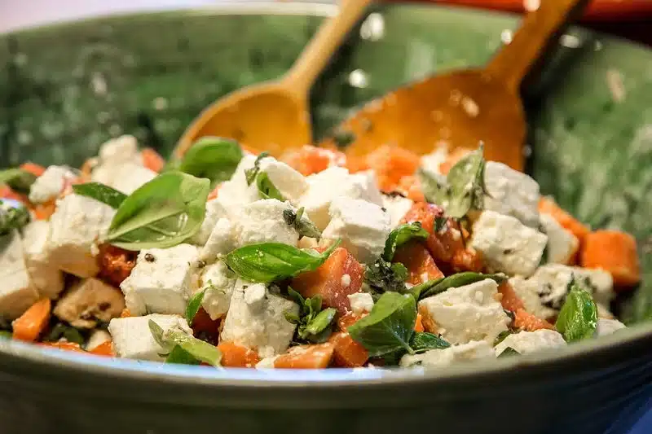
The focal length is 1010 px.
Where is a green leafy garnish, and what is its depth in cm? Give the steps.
Pixel: (275, 260)
Edges: (226, 264), (339, 244)
Span in pixels = sqrt((339 - 226)^2 + (264 - 244)^2) = 115 px
True span ≈ 3.4 cm
Distance = focal length * true span / span in pixels = 1010 * 3.4 / 115 = 29.9 cm
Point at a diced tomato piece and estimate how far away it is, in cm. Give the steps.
Pixel: (332, 281)
Edges: (301, 294), (363, 267)
Span in pixels = sqrt((363 - 301)^2 + (294 - 267)^2) = 68 px
True span ≈ 2.1 cm
Distance = focal length * true span / span in pixels = 1010 * 2.1 / 68 = 31.2 cm
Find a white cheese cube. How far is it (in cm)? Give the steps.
Pixel: (450, 355)
Edges: (400, 363), (492, 348)
Span in pixels = sqrt((492 - 400)^2 + (363 - 348)^2) = 93 px
True span ≈ 2.7 cm
Distance = focal length * true span / span in pixels = 1010 * 2.7 / 93 = 29.3 cm
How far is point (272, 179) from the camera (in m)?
0.35
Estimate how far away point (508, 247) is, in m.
0.35
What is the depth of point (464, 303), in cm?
32.3
